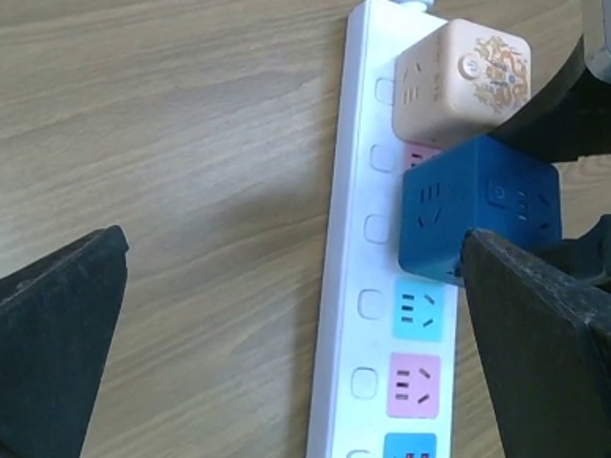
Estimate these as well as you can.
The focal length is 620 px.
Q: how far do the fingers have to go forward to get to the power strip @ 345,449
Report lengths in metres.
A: 0.007 metres
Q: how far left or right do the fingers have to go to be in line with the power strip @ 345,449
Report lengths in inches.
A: right 0.8 inches
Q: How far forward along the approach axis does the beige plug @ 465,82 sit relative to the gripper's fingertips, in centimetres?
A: 15.6 centimetres
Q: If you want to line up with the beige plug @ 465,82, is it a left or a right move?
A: right
